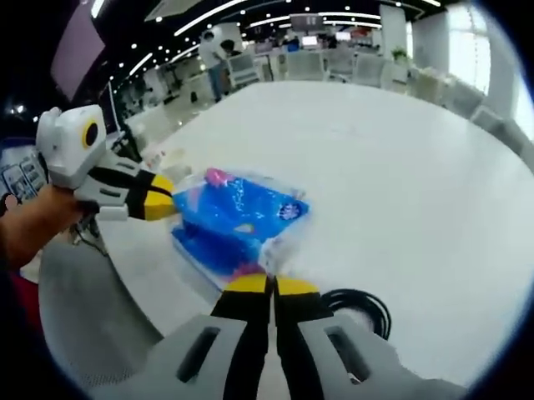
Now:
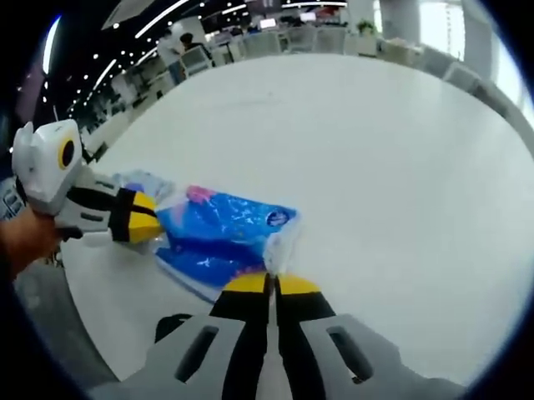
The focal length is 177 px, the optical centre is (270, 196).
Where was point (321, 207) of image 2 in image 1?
[408, 219]
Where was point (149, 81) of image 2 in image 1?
[182, 80]
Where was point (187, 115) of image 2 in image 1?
[274, 128]
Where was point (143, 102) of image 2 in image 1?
[174, 101]
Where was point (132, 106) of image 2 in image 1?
[163, 102]
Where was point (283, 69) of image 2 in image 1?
[348, 101]
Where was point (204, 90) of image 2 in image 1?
[277, 106]
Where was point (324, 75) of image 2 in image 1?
[384, 116]
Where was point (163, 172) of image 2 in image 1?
[278, 178]
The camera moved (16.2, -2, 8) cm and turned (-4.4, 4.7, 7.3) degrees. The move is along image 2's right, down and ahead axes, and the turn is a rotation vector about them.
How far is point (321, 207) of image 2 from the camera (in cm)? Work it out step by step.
Same point in image 1: (408, 219)
Lens distortion: too large to triangulate
Estimated depth ≈ 16.6 cm
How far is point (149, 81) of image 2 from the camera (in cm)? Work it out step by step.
Same point in image 1: (182, 80)
Lens distortion: too large to triangulate
Estimated depth ≈ 329.2 cm
